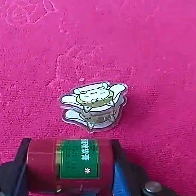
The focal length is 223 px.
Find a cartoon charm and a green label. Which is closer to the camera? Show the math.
Cartoon charm: at (93, 106), depth ≈ 12.9 cm
Green label: at (71, 165), depth ≈ 9.8 cm
Depths: 9.8 < 12.9
Closer: green label
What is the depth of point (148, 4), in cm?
21.5
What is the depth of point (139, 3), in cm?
21.6
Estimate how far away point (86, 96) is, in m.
0.14
